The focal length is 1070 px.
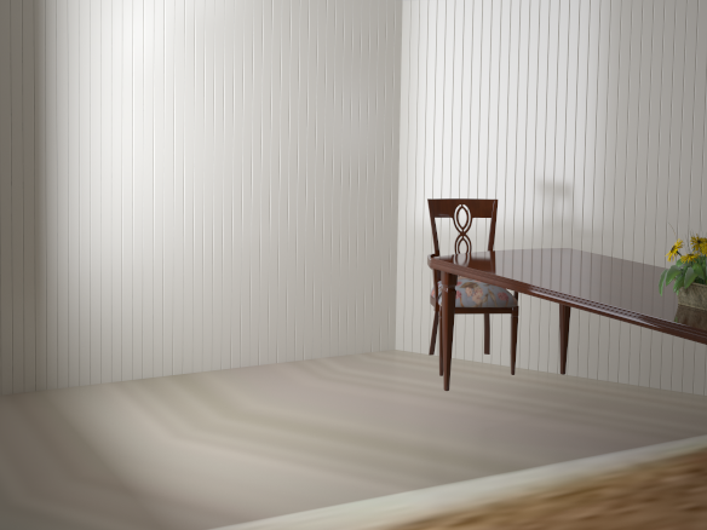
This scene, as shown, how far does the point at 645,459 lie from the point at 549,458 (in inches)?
15.3

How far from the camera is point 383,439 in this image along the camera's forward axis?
454 centimetres

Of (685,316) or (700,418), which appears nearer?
(685,316)

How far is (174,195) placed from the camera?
5.32 m

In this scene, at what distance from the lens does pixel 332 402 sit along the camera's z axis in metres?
5.05

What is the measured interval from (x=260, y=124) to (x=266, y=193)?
362 mm

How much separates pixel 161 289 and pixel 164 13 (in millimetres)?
1367

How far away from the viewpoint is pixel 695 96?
5.11 meters

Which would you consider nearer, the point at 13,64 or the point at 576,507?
the point at 576,507

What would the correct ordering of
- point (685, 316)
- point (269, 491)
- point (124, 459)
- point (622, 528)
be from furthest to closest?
1. point (124, 459)
2. point (269, 491)
3. point (622, 528)
4. point (685, 316)

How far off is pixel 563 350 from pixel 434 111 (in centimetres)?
163

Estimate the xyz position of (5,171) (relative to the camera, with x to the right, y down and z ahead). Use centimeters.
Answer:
(-161, -43, 491)

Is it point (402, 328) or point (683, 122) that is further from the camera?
point (402, 328)

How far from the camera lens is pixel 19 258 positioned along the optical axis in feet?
16.4

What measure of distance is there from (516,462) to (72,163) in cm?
246

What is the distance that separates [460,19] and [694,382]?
2.20 meters

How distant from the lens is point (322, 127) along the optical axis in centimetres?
566

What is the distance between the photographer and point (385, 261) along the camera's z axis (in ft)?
19.6

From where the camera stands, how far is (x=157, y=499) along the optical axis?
12.6ft

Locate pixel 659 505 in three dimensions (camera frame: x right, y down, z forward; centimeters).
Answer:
(108, 85, 389)

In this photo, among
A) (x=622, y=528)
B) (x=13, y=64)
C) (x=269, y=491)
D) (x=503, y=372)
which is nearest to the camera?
(x=622, y=528)

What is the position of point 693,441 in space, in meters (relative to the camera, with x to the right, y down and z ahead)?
(1.43, 0.74, 4.60)

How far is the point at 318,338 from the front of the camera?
5.84 meters
